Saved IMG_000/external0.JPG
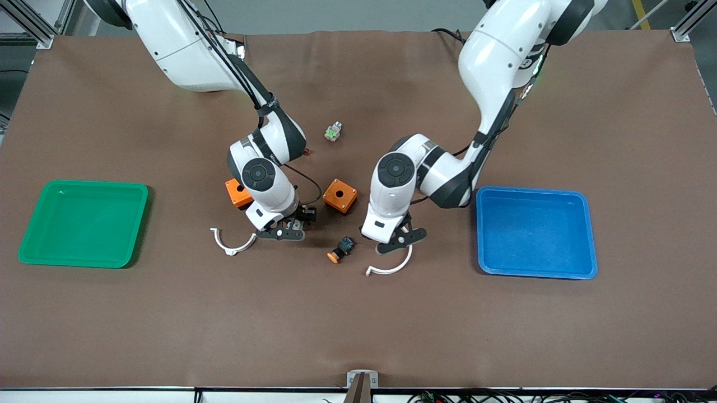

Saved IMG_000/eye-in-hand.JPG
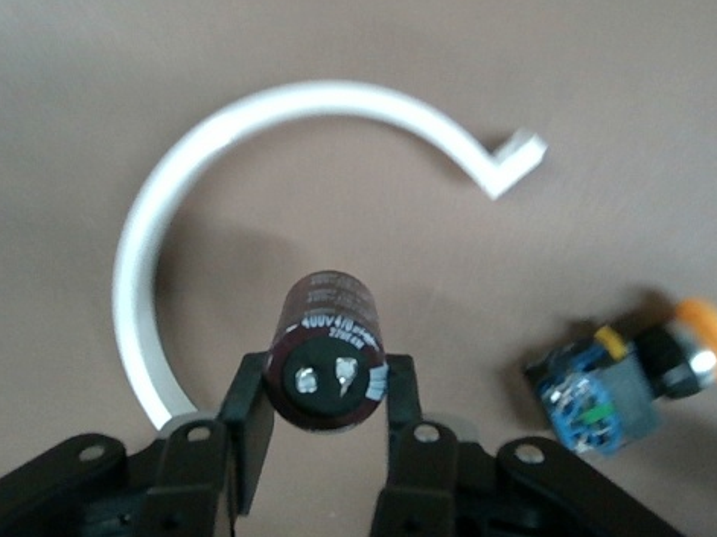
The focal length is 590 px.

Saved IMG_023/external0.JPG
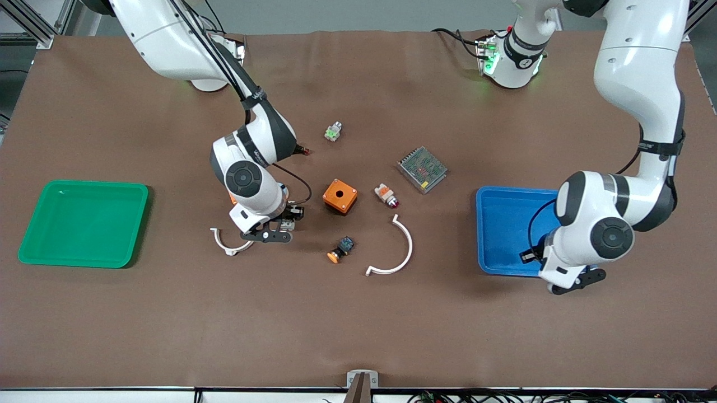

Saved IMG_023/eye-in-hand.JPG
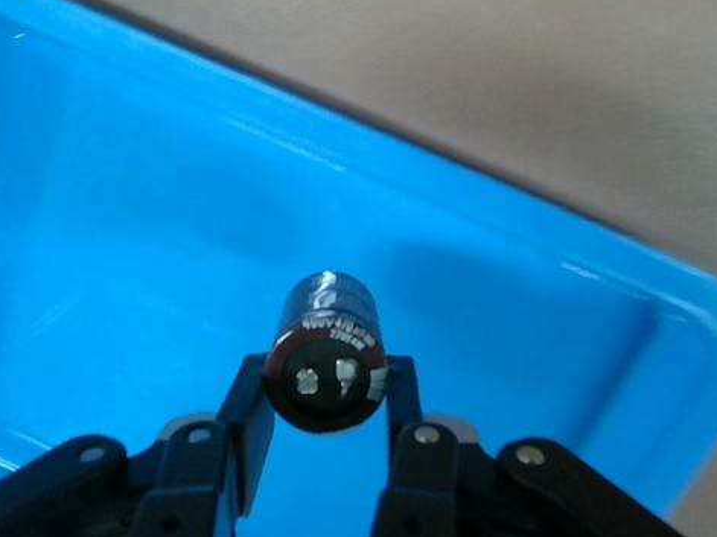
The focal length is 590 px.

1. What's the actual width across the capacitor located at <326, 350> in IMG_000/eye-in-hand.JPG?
2.9 centimetres, roughly.
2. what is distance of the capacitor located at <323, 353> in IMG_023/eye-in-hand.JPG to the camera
That's 14.4 centimetres.
